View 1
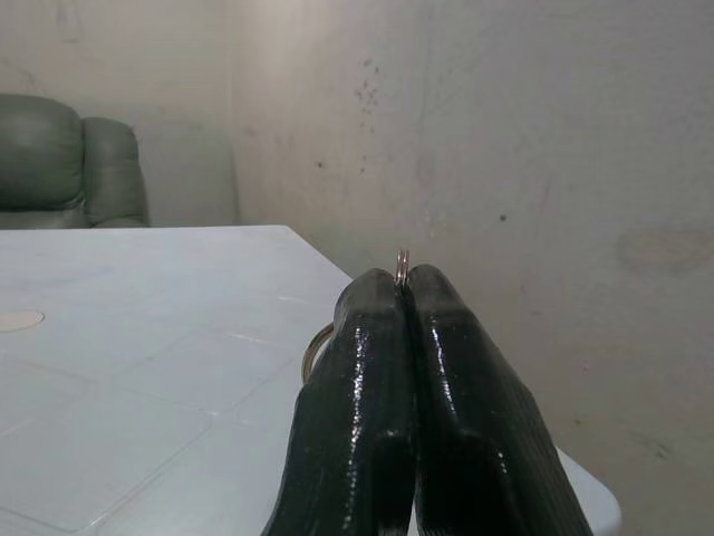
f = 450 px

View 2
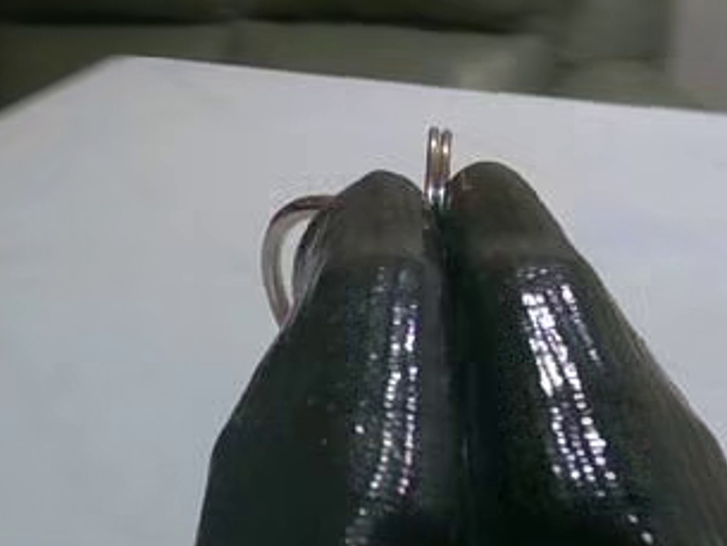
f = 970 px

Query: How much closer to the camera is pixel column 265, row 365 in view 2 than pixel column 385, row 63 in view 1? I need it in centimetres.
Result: 70.5 cm
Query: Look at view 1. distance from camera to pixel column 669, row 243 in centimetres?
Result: 37.7 cm
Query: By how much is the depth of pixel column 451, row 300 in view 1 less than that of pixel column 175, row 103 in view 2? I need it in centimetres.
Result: 73.6 cm
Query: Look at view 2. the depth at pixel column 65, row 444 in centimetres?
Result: 33.9 cm
